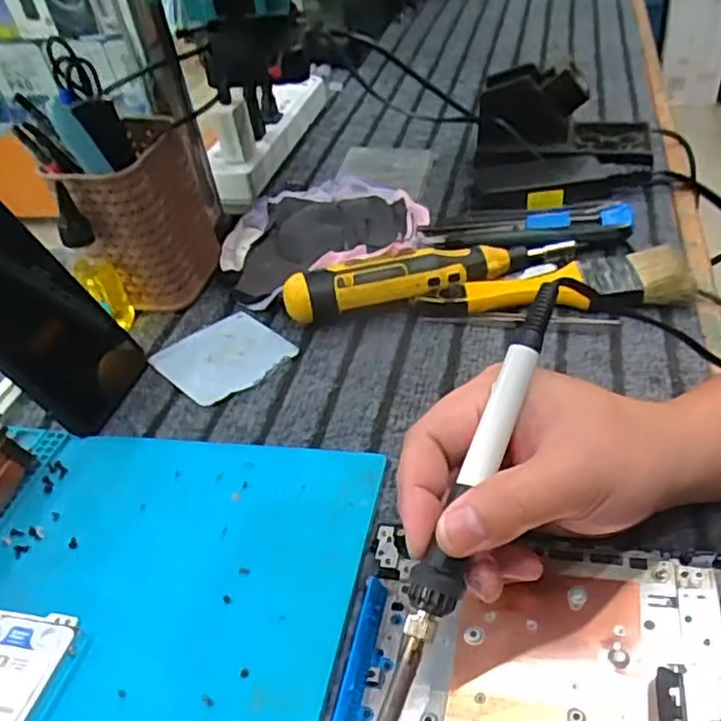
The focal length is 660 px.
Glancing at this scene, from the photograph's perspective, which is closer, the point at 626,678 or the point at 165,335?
the point at 626,678

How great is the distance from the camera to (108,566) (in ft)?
1.108

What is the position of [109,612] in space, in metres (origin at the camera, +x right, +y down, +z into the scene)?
(-0.118, 0.120, 0.316)

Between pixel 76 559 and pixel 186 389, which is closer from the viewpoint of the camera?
pixel 76 559

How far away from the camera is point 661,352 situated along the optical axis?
0.415m

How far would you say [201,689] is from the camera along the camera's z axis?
0.279 metres

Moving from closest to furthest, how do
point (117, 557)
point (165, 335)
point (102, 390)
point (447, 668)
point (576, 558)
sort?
point (447, 668)
point (576, 558)
point (117, 557)
point (102, 390)
point (165, 335)

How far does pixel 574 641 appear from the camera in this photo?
0.877 feet

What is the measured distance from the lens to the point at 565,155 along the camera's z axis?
23.90 inches

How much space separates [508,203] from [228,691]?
42.6 centimetres

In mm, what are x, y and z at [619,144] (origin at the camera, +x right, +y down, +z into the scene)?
(252, -207, 643)

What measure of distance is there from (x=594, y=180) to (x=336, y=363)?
0.936 ft

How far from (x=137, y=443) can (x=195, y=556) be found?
0.337 feet

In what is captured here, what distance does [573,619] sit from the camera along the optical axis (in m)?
0.275

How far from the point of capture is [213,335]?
493 mm

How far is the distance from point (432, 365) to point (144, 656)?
241 millimetres

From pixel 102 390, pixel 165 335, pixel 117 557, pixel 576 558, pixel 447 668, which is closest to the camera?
pixel 447 668

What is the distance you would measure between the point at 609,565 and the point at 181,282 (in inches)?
14.77

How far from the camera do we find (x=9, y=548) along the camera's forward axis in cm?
35.8

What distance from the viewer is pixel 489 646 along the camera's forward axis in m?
0.271

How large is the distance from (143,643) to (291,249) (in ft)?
1.112

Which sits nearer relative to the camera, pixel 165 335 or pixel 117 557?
pixel 117 557

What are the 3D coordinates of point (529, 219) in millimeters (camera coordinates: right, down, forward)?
(133, -109, 519)
